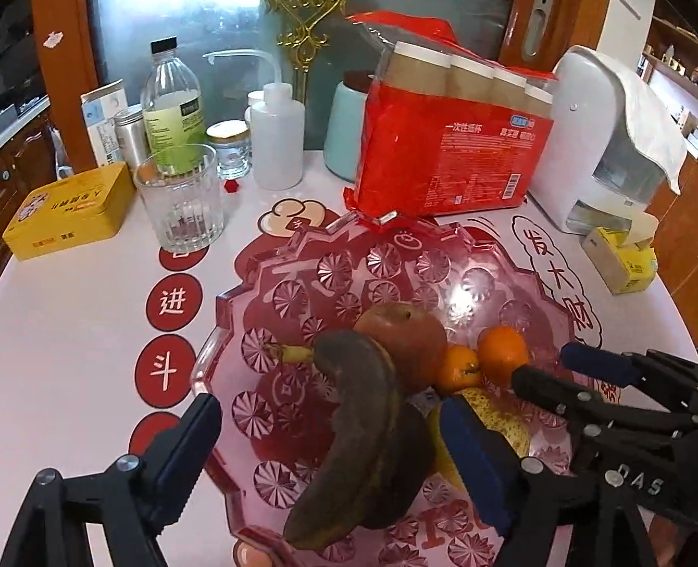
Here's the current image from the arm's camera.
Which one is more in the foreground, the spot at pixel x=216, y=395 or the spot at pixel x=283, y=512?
spot at pixel x=283, y=512

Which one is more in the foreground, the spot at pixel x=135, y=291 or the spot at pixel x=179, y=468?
spot at pixel x=179, y=468

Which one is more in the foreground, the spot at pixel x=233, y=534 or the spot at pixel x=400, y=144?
spot at pixel x=233, y=534

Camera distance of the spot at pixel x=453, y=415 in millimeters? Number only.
101

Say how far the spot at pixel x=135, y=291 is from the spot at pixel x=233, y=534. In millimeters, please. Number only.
242

